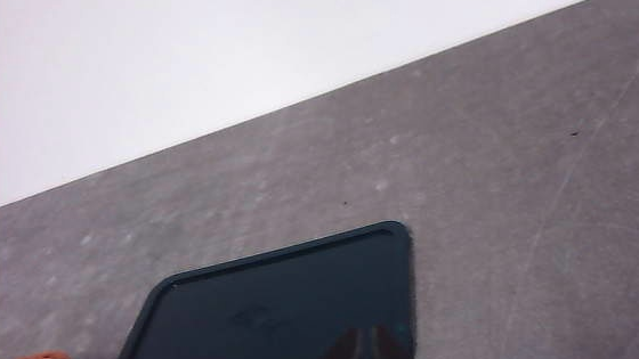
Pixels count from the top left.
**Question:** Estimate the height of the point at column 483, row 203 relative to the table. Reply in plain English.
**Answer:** Measured up from the table, the point at column 483, row 203 is at 0.0 cm.

